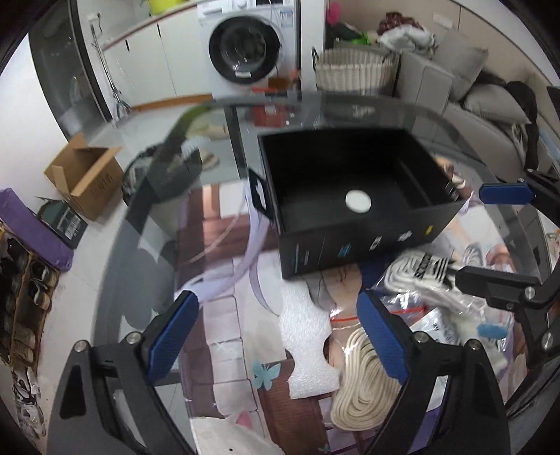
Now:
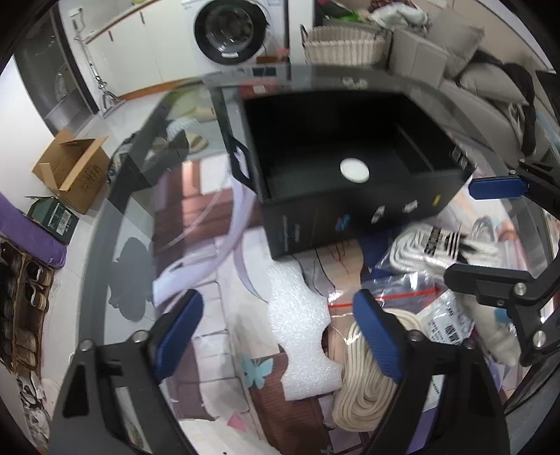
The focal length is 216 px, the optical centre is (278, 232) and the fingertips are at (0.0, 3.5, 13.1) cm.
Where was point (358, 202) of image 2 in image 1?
[359, 233]
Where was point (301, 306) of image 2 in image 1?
[307, 319]
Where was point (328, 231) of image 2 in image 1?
[333, 256]
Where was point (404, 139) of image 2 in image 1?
[404, 172]
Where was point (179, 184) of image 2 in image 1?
[200, 206]
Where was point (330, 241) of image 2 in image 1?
[334, 265]
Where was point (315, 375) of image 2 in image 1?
[316, 377]
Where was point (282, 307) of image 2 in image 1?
[291, 319]
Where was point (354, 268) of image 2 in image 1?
[354, 289]
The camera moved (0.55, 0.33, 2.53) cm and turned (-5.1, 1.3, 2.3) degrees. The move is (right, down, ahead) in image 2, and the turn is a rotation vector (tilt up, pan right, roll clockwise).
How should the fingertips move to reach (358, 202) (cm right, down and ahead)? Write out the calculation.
Same point in image 1: (359, 233)
Lens distortion: small
Without the rotation = (359, 233) rotated by (5.1, -1.3, -2.3) degrees = (353, 211)
Disparity in y = 211 − 202 = 9 px, too small to triangulate
Depth ≈ 11.3 cm
Right of the camera ≈ 4.4 cm
Down from the camera ≈ -1.7 cm
Offset = (right, down, depth) − fingertips = (4.4, -1.7, 11.3) − (0.0, 3.5, 13.1) = (4.4, -5.2, -1.8) cm
Would closing now pinch that exact spot? no
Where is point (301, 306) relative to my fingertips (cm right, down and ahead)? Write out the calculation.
Same point in image 1: (307, 319)
Lens distortion: too large to triangulate
Depth ≈ 13.7 cm
Right of the camera ≈ 1.5 cm
Down from the camera ≈ 4.9 cm
Offset = (right, down, depth) − fingertips = (1.5, 4.9, 13.7) − (0.0, 3.5, 13.1) = (1.5, 1.4, 0.6) cm
Would closing now pinch that exact spot? maybe
